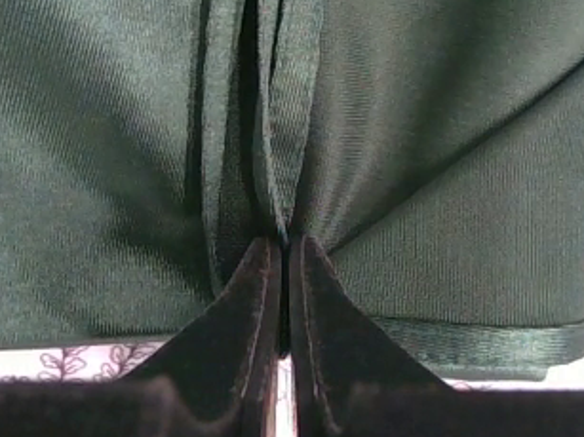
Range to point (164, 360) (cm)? 8.7
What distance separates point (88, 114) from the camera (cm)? 13.0
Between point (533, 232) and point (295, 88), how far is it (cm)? 5.6
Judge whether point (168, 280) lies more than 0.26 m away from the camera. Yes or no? no
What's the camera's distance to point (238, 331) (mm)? 96
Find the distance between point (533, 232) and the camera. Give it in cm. 14.9
